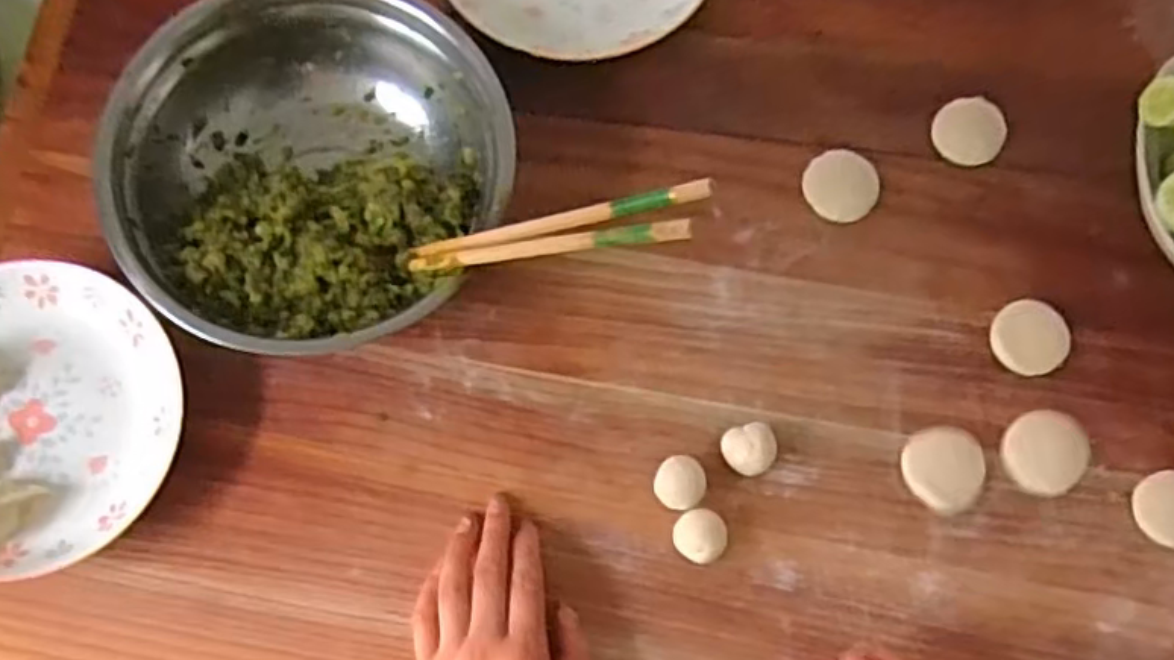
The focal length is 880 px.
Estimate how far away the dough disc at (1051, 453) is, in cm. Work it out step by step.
Opposite edges: (999, 453), (1091, 453)
Actual span ≈ 5.3 cm
Span in pixels = 1091 - 999 = 92 px
Depth = focal length · actual span / span in pixels = 880 · 5.3 / 92 = 50.7 cm
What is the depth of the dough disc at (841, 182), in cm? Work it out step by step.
Opposite edges: (800, 186), (881, 186)
Actual span ≈ 4.9 cm
Span in pixels = 881 - 800 = 81 px
Depth = focal length · actual span / span in pixels = 880 · 4.9 / 81 = 53.2 cm
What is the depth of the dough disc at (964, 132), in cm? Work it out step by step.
Opposite edges: (929, 131), (1009, 131)
Actual span ≈ 4.9 cm
Span in pixels = 1009 - 929 = 80 px
Depth = focal length · actual span / span in pixels = 880 · 4.9 / 80 = 53.9 cm
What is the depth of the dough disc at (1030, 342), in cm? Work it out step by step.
Opposite edges: (988, 337), (1072, 337)
Actual span ≈ 4.9 cm
Span in pixels = 1072 - 988 = 84 px
Depth = focal length · actual span / span in pixels = 880 · 4.9 / 84 = 51.3 cm
